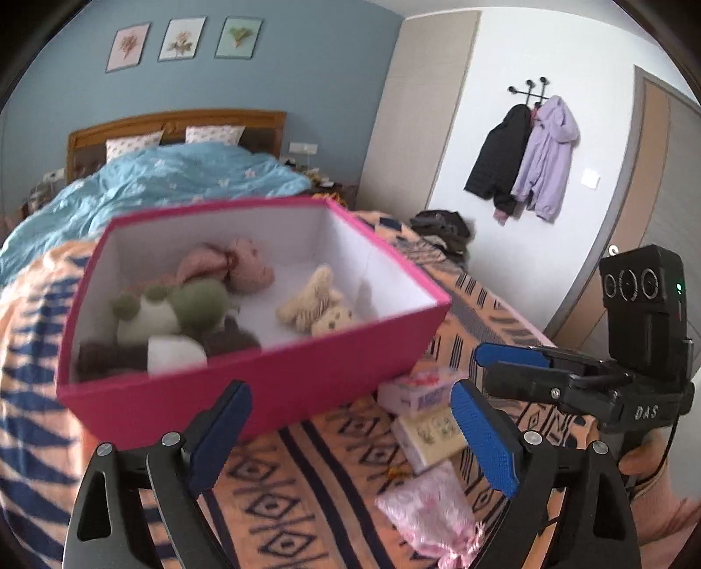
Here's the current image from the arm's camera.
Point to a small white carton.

x=415, y=389

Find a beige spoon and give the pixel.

Beige spoon not found.

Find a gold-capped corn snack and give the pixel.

No gold-capped corn snack visible.

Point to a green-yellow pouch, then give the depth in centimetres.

Not found.

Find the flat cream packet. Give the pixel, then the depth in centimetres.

x=431, y=437, 20.3 cm

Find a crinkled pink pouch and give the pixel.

x=430, y=512

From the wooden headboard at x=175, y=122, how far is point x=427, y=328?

213.8 cm.

